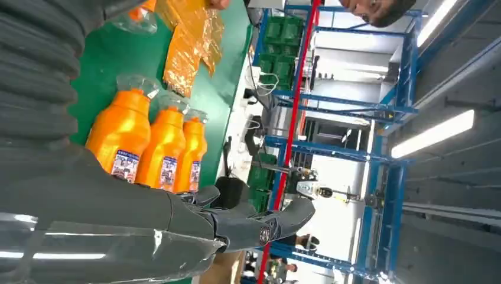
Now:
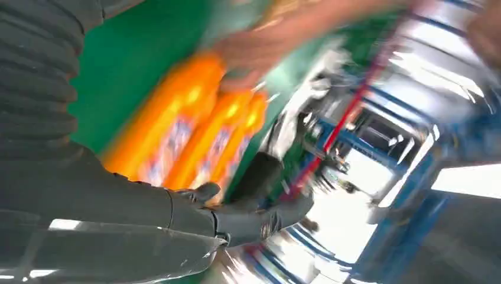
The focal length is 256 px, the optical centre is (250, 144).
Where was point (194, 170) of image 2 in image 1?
hidden
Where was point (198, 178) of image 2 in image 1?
hidden
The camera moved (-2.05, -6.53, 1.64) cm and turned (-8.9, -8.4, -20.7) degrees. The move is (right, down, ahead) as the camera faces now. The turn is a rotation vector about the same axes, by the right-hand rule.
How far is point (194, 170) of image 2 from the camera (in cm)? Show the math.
Same point in image 1: hidden, so can't triangulate
Depth by eye: about 44.6 cm
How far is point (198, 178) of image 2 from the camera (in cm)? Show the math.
Same point in image 1: hidden, so can't triangulate
Depth by eye: about 46.5 cm
